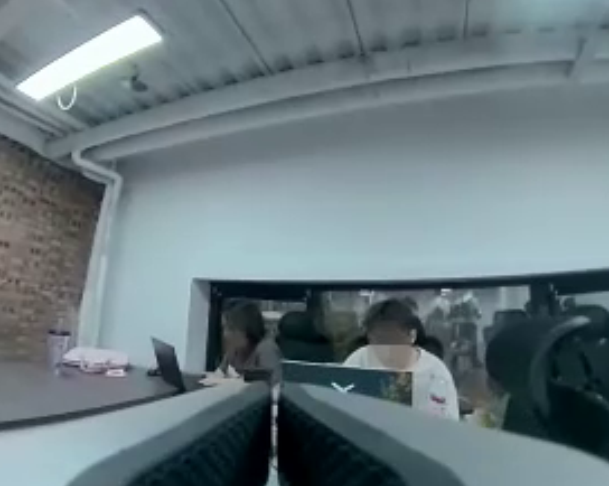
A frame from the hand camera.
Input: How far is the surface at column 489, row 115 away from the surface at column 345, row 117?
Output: 0.93 m
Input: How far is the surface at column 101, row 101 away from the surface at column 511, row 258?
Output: 3.09 m
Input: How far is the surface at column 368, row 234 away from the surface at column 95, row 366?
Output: 1.65 m
